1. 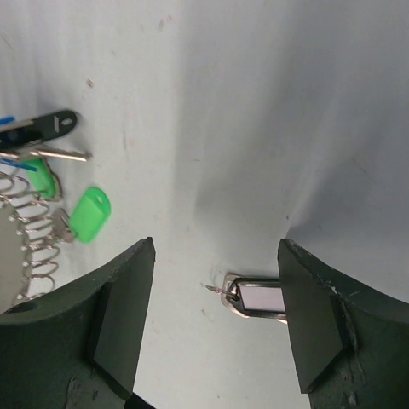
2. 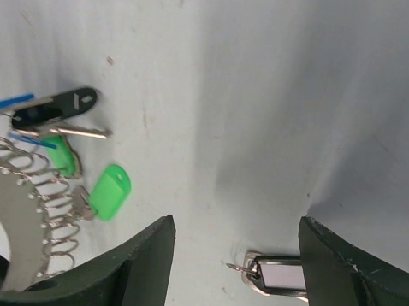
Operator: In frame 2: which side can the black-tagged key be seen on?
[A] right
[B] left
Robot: [B]
